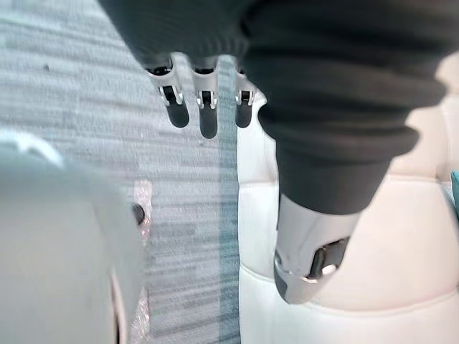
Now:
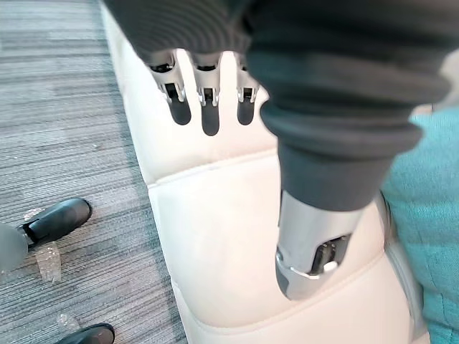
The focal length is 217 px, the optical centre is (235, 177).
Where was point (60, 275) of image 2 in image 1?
[147, 244]
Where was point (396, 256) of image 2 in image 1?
out of view
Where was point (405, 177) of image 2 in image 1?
out of view
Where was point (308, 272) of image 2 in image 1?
on the gripper
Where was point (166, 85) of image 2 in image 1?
on the gripper
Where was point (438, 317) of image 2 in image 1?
out of view
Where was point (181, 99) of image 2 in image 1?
on the gripper
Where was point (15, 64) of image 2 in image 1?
hidden
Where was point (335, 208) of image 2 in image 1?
on the gripper
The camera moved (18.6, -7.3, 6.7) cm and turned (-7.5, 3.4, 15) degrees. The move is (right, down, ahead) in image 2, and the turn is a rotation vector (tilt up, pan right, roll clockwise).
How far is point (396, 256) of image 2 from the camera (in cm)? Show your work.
In image 1: out of view, so can't triangulate
Depth ≈ 33.8 cm
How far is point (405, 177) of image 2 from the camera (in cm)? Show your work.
In image 1: out of view, so can't triangulate
Depth ≈ 29.3 cm
